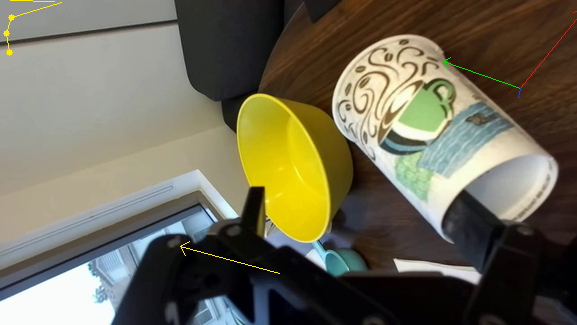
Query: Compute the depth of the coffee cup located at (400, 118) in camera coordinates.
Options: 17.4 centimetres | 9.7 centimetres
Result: 17.4 centimetres
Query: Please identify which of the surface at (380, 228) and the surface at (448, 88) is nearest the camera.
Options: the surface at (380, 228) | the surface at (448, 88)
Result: the surface at (448, 88)
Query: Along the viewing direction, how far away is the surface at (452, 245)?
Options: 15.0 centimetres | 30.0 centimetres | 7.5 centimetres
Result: 30.0 centimetres
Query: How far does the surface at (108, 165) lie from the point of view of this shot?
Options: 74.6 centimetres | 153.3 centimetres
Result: 153.3 centimetres
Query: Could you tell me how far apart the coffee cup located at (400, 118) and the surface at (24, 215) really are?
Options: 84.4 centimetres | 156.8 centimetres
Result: 156.8 centimetres
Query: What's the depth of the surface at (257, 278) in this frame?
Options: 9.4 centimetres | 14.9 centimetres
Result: 9.4 centimetres
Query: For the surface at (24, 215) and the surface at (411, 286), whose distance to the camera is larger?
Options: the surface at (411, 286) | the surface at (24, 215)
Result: the surface at (24, 215)
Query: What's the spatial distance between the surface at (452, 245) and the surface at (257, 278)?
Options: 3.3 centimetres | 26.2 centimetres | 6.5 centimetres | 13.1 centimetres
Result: 26.2 centimetres
